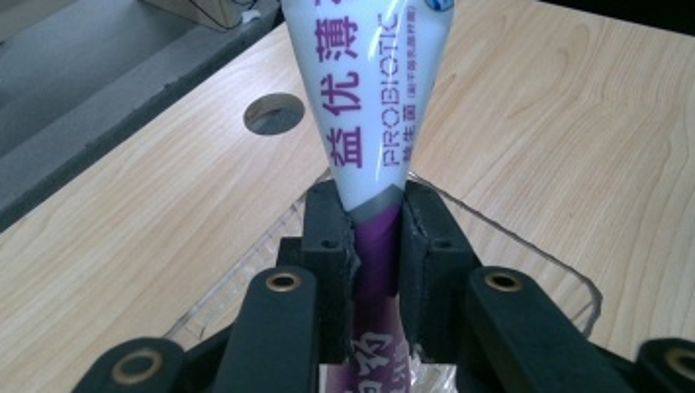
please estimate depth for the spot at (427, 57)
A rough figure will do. 9 centimeters
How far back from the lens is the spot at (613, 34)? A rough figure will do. 36 centimeters
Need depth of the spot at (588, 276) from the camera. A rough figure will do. 24 centimeters
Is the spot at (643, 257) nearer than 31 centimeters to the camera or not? yes
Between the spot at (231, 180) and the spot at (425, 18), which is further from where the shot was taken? the spot at (231, 180)
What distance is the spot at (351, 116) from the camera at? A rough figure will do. 9 centimeters
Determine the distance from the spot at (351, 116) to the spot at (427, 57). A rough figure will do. 2 centimeters
